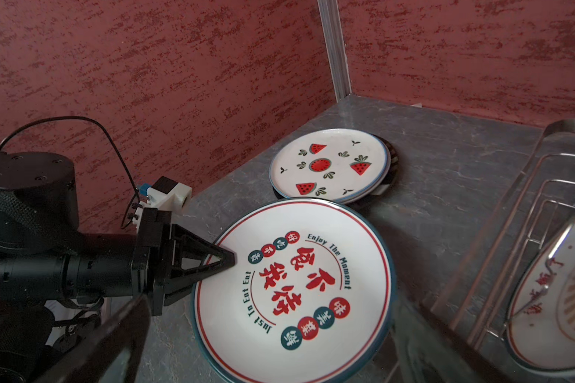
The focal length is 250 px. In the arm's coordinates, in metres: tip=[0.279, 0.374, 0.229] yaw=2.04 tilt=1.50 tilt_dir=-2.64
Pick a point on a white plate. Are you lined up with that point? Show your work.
White plate: at (291, 314)
Going straight down, the gripper lands: below the image
Offset right in the image ≈ -0.025 m
Offset up in the image ≈ 0.080 m
Image right, in the arm's axes = (cos(yaw), sin(yaw)) = (cos(2.04), sin(2.04)) = (-0.452, 0.892)
Image up, in the arm's axes = (-sin(yaw), cos(yaw)) = (-0.892, -0.452)
Move = offset right × image right + offset up × image up = -0.025 × (-0.452, 0.892) + 0.080 × (-0.892, -0.452) = (-0.060, -0.058) m
Target = tip + move = (0.279, 0.374) + (-0.060, -0.058) = (0.219, 0.316) m
Distance to move = √((-0.060)² + (-0.058)²) = 0.083 m
Lined up (within 0.02 m)? 0.083 ≥ 0.02, so no
